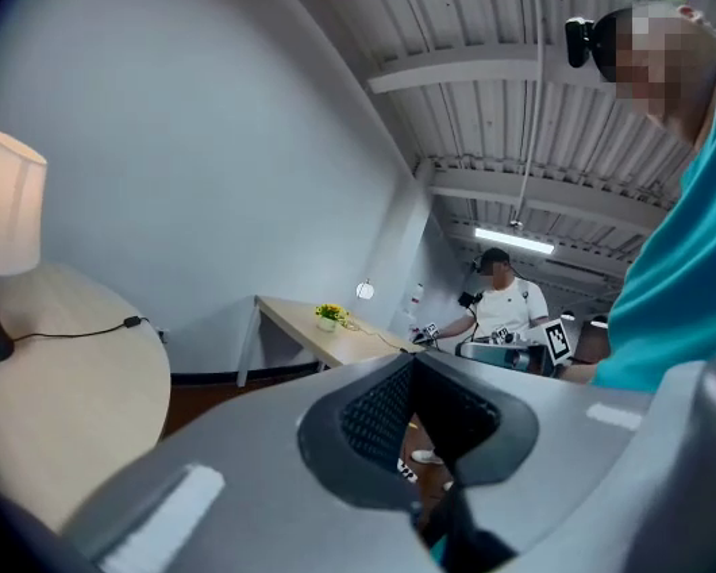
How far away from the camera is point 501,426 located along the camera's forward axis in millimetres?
47

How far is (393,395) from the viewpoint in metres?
0.091

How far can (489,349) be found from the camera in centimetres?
23.2

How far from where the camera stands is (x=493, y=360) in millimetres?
228

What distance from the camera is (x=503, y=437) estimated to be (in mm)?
43

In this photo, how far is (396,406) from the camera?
0.306 feet
